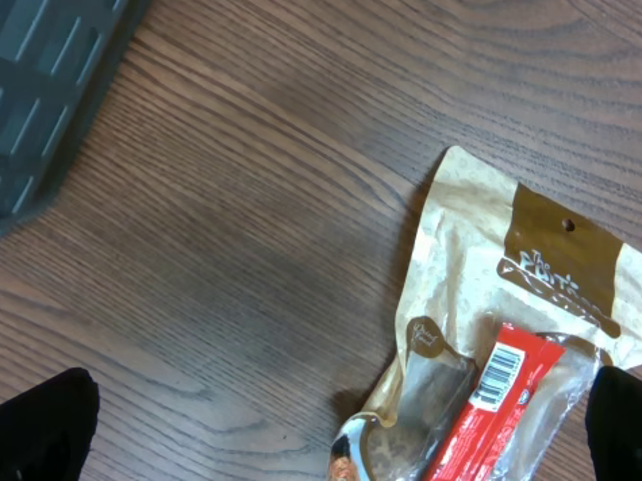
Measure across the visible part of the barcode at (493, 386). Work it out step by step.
Physical size ≈ 3.2 cm
Opposite edges: (483, 409), (512, 347)
Size in the image = √((512 - 483)² + (409 - 347)²) = 68 px
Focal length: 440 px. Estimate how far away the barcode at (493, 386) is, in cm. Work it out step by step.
Distance from the camera = focal length × physical size / size in the image = 440 × 3.2 / 68 = 20.7 cm
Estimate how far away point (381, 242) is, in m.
0.248
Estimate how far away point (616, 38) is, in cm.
23.5
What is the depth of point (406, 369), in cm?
24.0
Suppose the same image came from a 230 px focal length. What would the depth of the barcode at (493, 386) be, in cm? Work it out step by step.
Distance from the camera = focal length × physical size / size in the image = 230 × 3.2 / 68 = 10.8 cm
